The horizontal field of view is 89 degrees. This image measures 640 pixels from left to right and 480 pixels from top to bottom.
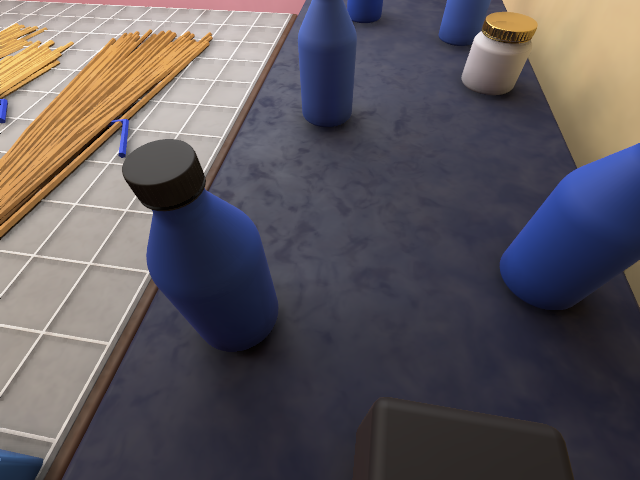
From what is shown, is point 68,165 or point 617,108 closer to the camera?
point 617,108

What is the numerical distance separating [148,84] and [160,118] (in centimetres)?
18.2

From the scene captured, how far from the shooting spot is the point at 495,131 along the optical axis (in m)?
0.558

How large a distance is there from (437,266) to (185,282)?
29.5 centimetres

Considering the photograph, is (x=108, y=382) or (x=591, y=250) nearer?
(x=591, y=250)

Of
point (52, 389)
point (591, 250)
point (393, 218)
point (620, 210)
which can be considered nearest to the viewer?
point (620, 210)

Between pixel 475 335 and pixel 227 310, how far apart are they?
26.1cm

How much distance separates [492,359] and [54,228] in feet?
3.076

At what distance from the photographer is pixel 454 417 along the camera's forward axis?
171 mm

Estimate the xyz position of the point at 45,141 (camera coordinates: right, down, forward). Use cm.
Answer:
(-78.6, -28.2, 92.9)

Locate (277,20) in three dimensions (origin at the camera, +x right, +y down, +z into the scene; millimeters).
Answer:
(-194, -1003, 1482)

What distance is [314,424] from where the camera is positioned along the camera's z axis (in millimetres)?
301

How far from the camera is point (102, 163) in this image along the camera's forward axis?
2.996 ft

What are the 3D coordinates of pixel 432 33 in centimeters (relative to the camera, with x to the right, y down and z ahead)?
(27.4, -50.3, 79.0)

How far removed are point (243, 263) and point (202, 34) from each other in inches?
60.76

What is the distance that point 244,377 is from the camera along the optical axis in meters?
0.327

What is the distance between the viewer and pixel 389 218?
44.7cm

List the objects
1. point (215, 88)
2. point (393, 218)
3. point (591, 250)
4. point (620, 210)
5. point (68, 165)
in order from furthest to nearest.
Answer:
point (215, 88), point (68, 165), point (393, 218), point (591, 250), point (620, 210)

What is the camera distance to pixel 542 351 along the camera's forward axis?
338 millimetres

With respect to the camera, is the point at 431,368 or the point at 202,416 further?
the point at 431,368

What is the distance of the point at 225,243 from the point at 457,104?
561 millimetres

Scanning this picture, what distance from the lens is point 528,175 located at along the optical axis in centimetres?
49.3

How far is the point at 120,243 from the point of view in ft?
2.450
